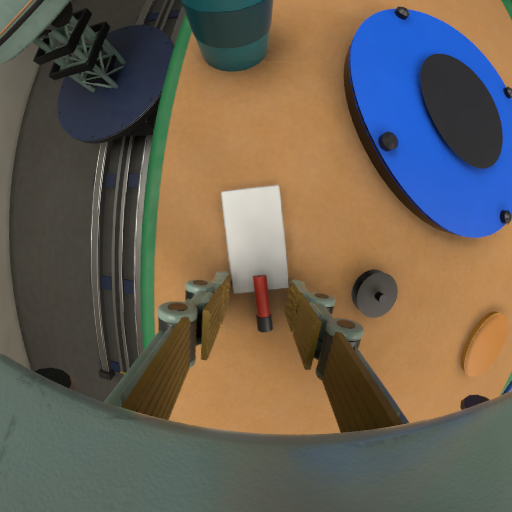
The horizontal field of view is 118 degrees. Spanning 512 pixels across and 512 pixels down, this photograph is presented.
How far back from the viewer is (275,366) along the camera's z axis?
9.32 inches

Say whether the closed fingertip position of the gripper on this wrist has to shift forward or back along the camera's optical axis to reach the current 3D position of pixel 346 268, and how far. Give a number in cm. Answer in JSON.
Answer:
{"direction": "forward", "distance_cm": 2.4}

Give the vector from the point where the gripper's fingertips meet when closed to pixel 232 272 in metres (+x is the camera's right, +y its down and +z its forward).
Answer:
(-0.023, -0.023, 0.018)

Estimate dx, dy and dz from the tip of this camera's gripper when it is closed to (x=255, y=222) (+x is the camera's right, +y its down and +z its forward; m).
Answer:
(-0.003, -0.066, 0.012)

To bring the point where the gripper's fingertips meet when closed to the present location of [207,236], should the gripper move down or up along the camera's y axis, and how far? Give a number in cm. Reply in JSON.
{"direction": "up", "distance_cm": 5.5}

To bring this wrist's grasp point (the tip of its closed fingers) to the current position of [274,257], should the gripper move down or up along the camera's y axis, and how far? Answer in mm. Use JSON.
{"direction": "up", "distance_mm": 36}

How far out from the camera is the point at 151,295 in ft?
0.746

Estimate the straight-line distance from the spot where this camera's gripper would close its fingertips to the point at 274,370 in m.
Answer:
0.092

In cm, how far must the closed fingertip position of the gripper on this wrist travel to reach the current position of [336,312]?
8.3

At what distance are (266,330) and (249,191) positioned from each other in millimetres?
121

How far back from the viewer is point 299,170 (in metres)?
0.207

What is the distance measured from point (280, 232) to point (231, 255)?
0.046 metres

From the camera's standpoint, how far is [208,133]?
0.202m

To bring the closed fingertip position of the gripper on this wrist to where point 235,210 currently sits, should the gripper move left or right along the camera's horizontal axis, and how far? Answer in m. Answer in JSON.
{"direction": "left", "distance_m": 0.019}

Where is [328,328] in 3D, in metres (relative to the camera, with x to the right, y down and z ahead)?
(0.038, 0.038, 0.123)

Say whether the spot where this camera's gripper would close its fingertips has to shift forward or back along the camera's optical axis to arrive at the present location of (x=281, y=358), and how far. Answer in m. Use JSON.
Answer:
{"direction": "forward", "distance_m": 0.039}

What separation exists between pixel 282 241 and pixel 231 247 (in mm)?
44

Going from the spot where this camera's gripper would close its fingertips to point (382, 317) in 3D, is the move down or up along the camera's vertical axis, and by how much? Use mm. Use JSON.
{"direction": "down", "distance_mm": 26}

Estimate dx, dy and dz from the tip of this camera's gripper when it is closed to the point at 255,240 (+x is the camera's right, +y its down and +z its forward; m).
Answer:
(-0.003, -0.050, 0.014)

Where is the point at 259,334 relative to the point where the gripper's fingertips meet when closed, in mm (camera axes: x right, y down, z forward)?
(1, 38, 34)
